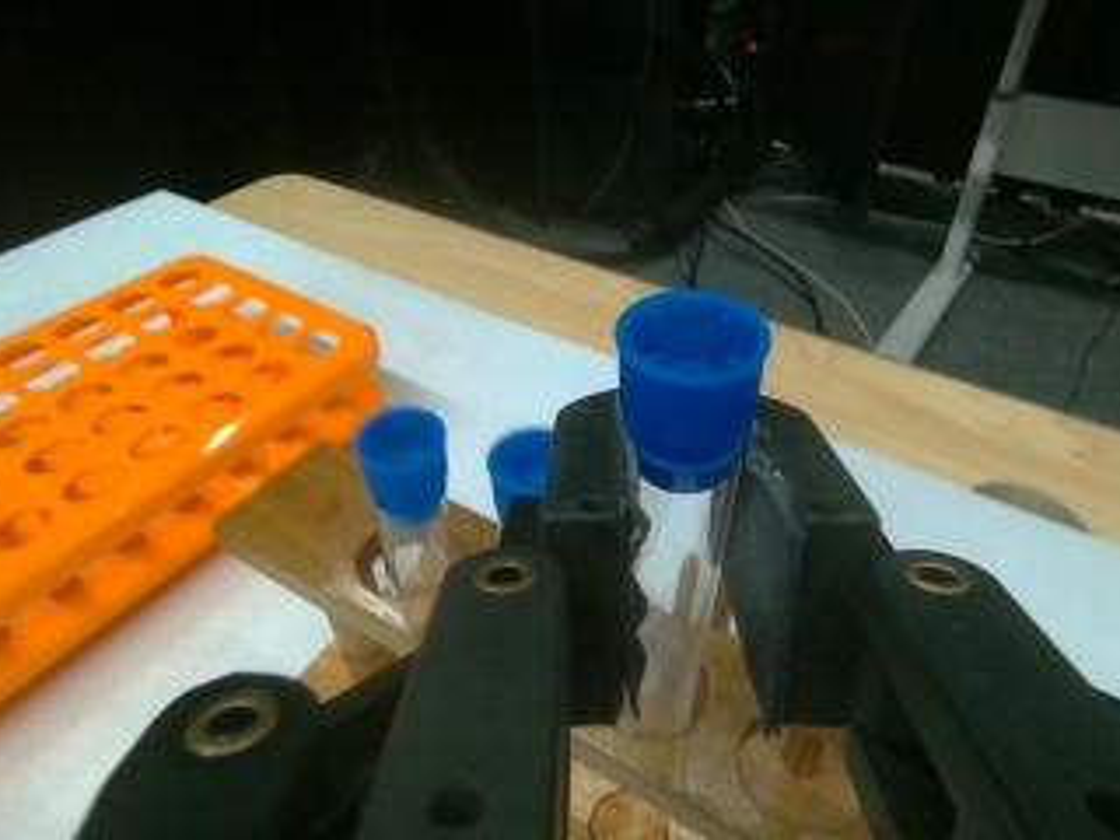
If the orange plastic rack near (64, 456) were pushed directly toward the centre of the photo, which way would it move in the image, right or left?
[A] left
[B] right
B
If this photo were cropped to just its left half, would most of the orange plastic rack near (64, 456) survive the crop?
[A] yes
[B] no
A
